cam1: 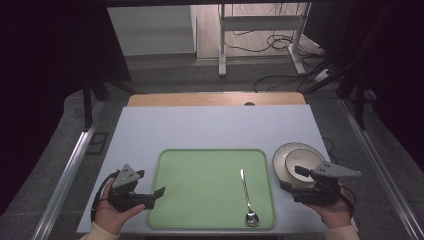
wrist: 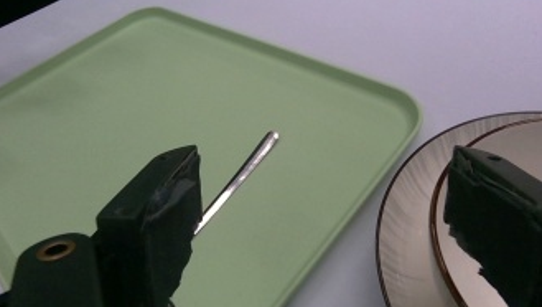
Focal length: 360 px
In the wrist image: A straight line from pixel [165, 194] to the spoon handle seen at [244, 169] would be 182 millimeters long.
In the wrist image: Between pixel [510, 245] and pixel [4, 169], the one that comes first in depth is pixel [510, 245].
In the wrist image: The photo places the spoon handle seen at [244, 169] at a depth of 261 millimeters.
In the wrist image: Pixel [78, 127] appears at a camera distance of 334 millimeters.
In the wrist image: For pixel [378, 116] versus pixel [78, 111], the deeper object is pixel [78, 111].
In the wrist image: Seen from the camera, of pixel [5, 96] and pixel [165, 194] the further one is pixel [5, 96].
